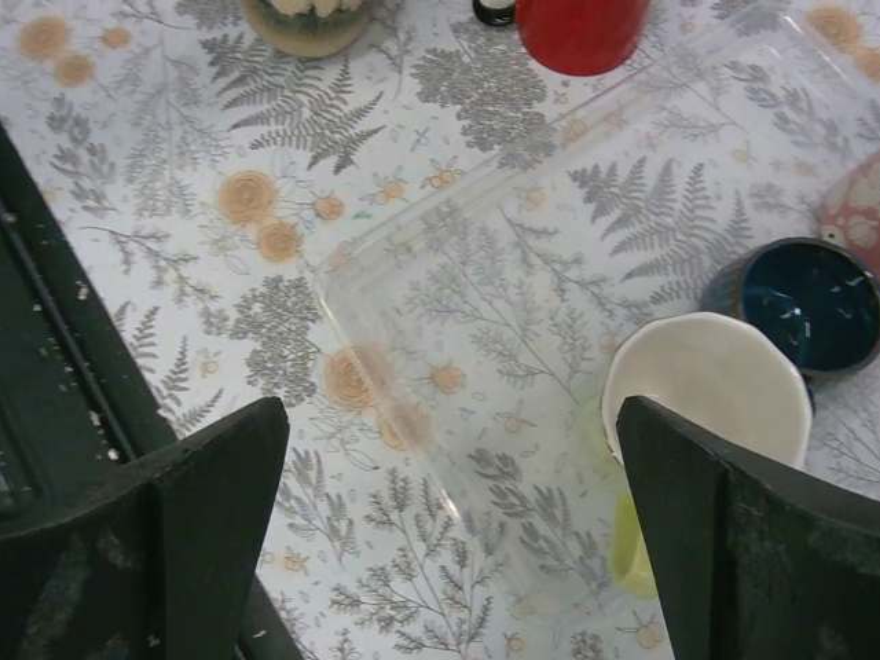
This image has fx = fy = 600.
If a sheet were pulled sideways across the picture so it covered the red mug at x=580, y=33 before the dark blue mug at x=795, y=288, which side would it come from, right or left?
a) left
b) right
a
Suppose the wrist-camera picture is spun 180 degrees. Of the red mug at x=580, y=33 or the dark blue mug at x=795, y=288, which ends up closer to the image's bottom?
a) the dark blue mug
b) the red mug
b
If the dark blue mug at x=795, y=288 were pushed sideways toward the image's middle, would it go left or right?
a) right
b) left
b
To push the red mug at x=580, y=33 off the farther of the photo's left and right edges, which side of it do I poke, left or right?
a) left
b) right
b
